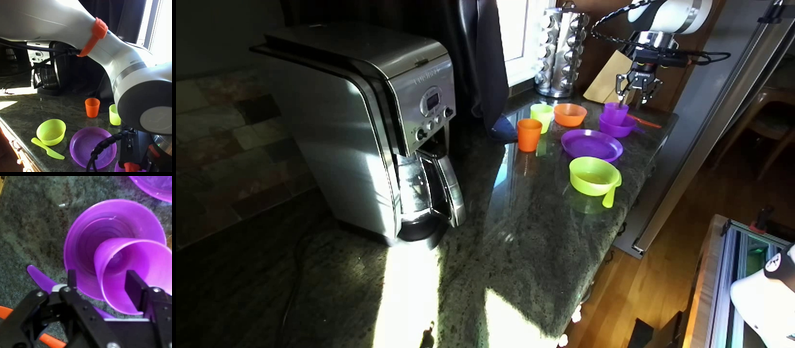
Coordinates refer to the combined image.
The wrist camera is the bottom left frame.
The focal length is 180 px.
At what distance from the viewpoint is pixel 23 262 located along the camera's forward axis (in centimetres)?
23.9

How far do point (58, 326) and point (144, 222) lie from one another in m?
0.194

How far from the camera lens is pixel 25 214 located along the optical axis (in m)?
0.224

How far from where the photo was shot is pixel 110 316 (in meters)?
0.277

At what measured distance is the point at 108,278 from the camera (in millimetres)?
245

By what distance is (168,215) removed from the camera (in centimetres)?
25.3

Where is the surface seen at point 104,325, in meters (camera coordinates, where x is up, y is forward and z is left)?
(-0.029, 0.082, -0.008)

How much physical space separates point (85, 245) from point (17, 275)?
10.5 cm

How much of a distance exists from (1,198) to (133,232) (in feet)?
0.593

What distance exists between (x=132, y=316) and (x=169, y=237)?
132mm

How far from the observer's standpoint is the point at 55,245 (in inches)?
9.47

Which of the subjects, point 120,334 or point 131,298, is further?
point 131,298

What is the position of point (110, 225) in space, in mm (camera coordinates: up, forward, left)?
(50, 241, -33)

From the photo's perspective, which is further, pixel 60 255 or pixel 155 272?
pixel 60 255

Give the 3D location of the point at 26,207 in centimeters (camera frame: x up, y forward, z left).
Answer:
(7.2, 22.2, 7.7)

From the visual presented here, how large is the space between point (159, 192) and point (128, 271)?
0.134 meters

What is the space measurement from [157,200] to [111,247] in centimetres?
11.8

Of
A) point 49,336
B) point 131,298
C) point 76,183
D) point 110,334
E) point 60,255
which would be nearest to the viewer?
point 110,334

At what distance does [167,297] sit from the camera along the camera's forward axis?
12.4 centimetres

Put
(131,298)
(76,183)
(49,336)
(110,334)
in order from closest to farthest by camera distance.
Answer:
(110,334) → (131,298) → (76,183) → (49,336)

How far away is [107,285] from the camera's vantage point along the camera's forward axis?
0.216 metres

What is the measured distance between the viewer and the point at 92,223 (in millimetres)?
237

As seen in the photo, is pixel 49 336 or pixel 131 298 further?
pixel 49 336
